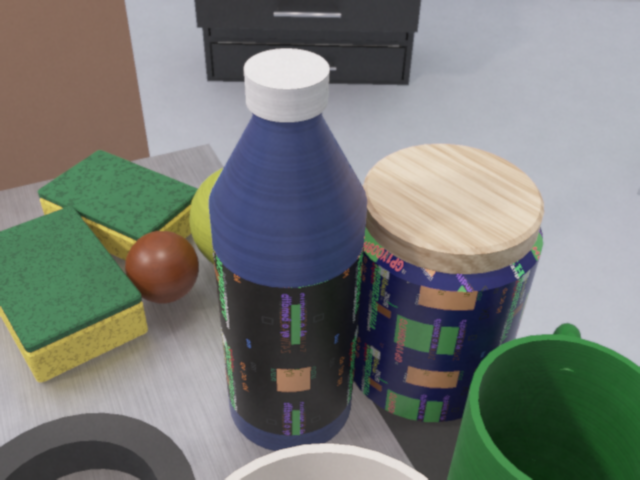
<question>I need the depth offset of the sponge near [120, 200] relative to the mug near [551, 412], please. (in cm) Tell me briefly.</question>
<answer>Just about 15.1 cm.</answer>
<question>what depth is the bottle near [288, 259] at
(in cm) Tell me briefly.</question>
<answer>Maybe 26.9 cm.</answer>
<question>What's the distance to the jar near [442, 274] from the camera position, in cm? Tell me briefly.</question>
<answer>Approximately 30.2 cm.</answer>
